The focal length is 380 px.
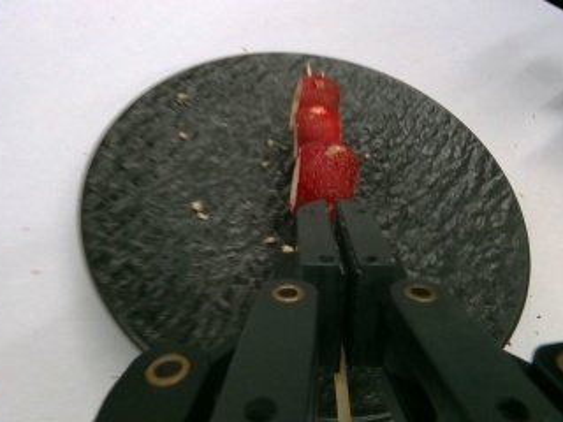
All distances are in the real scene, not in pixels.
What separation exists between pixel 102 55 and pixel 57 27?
0.046 m

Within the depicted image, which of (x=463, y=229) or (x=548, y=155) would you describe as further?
(x=548, y=155)

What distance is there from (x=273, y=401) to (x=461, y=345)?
0.097 feet

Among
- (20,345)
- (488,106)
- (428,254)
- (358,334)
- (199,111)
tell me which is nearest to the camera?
(358,334)

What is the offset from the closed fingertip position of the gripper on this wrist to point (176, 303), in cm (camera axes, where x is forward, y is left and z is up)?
(3.3, 5.3, -2.9)

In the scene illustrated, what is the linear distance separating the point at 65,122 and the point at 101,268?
0.115 metres

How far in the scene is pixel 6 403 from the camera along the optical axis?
13.5 centimetres

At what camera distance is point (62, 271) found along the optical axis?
0.543ft

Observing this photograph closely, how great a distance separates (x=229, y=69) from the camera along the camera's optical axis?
22.7 centimetres

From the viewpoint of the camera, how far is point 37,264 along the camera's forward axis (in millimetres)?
166

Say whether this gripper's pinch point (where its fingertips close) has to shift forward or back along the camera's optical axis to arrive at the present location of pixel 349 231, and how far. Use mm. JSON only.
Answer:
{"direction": "back", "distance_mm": 21}

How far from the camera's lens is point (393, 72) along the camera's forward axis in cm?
28.6

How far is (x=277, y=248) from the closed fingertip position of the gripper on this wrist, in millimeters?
64

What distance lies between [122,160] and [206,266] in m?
0.066

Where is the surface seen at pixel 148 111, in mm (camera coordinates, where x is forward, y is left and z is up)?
(198, 69, 52)

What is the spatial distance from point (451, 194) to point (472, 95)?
0.412 ft

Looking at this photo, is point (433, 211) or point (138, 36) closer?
point (433, 211)

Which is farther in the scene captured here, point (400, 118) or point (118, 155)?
point (400, 118)

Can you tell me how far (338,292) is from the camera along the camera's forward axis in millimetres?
82

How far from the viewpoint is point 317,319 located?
0.214 ft

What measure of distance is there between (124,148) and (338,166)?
0.102 meters

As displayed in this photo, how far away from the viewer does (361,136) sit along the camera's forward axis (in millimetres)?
223

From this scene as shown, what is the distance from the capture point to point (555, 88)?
0.303 metres

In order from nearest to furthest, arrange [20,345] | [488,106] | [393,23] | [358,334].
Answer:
[358,334] → [20,345] → [488,106] → [393,23]

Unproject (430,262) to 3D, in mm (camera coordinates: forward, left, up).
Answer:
(176, -69, -24)

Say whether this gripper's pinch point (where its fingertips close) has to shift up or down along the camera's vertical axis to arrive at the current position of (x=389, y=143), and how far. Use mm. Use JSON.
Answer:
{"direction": "up", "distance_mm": 46}

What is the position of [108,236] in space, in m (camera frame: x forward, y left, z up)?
(0.155, 0.070, -0.010)
